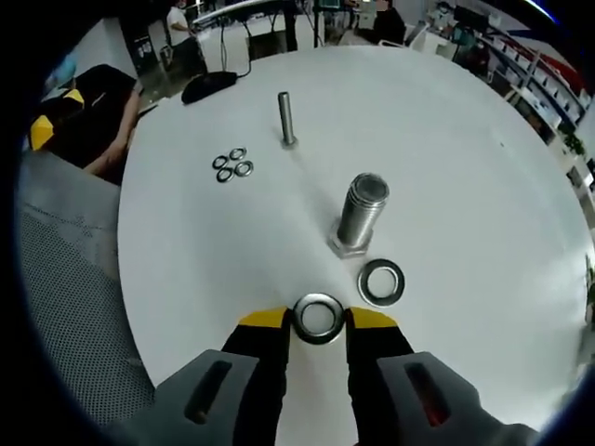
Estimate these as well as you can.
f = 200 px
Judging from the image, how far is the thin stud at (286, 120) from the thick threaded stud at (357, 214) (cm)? approximately 11.8cm
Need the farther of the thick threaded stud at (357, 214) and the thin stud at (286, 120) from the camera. the thin stud
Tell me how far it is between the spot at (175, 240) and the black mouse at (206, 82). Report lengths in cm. approximately 28.9cm
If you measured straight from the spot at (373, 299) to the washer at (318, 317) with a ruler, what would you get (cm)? approximately 4.0cm
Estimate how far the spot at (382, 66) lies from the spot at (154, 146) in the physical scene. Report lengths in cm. approximately 47.4cm
